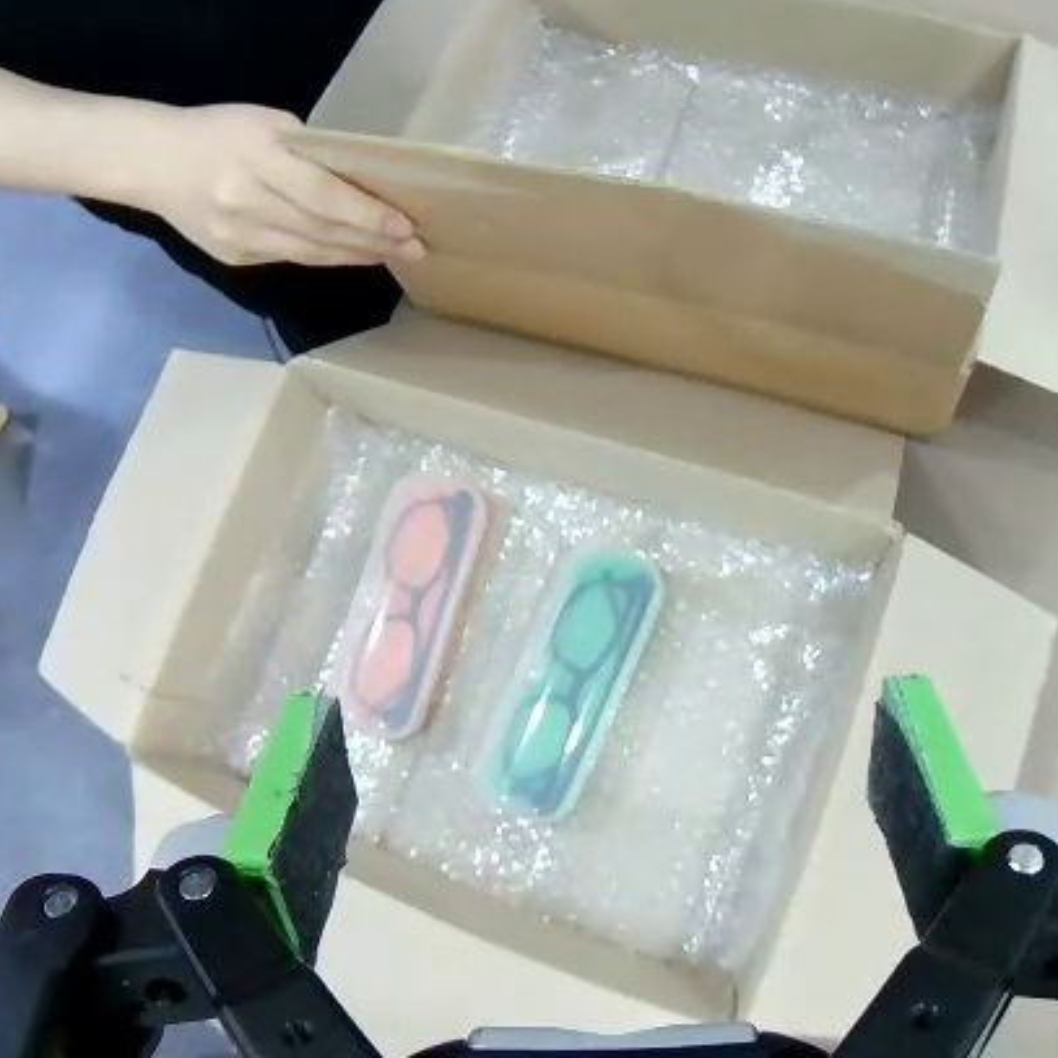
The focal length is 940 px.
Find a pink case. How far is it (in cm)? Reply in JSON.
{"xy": [432, 523], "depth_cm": 52.8}
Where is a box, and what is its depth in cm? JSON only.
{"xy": [848, 323], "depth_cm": 43.1}
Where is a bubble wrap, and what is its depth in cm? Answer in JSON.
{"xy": [669, 861], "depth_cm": 46.3}
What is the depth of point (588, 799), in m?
0.484
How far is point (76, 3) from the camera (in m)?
0.503
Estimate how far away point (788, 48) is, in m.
0.598
